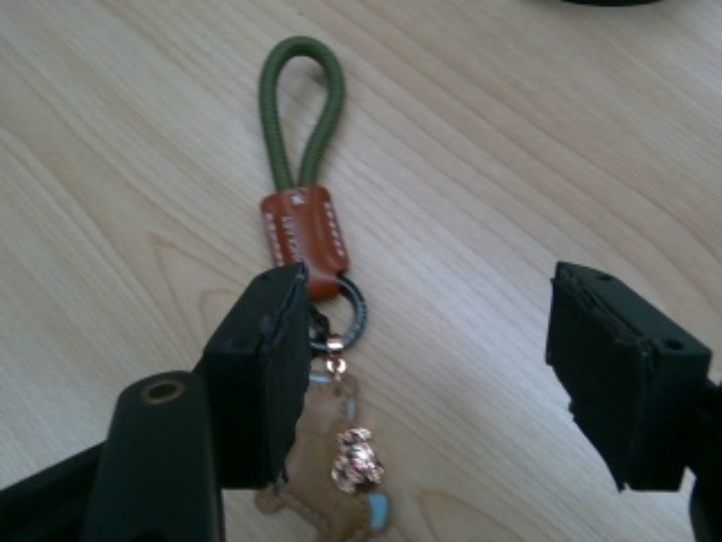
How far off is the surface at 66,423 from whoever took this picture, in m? 0.168
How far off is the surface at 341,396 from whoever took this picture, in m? 0.158
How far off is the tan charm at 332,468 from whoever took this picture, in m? 0.150
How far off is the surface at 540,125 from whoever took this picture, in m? 0.188
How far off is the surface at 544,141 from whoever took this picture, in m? 0.185
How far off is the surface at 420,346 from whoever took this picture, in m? 0.166
